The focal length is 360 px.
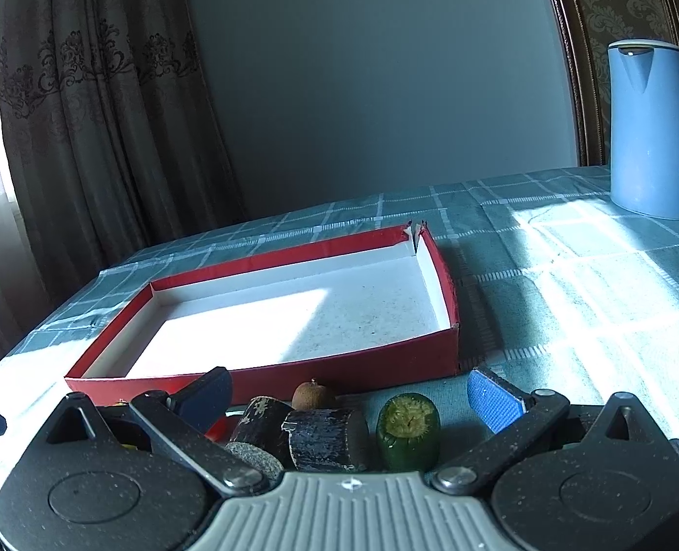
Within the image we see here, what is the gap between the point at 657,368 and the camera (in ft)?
0.496

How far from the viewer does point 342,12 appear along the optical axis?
95.6cm

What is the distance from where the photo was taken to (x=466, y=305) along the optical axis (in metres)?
0.275

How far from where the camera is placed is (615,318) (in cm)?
20.3

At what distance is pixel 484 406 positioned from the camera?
0.111m

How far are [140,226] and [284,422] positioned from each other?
1044 mm

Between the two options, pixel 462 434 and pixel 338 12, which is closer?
pixel 462 434

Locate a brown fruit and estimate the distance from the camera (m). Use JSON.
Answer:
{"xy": [313, 395], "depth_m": 0.195}

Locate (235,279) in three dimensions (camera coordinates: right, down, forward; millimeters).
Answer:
(-116, 4, 393)

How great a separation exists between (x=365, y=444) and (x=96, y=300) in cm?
54.5

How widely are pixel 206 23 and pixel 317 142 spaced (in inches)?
27.58

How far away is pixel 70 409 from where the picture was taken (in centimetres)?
6.8

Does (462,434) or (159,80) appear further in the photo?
(159,80)

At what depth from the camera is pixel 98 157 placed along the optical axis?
2.667ft

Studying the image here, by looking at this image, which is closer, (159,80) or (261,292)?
(261,292)

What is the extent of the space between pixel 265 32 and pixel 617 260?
128.3 centimetres

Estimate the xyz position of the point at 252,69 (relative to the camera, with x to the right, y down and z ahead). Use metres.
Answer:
(-0.320, -0.748, 1.153)

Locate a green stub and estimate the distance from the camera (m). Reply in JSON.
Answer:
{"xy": [408, 428], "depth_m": 0.154}

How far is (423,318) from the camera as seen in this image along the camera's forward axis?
271mm
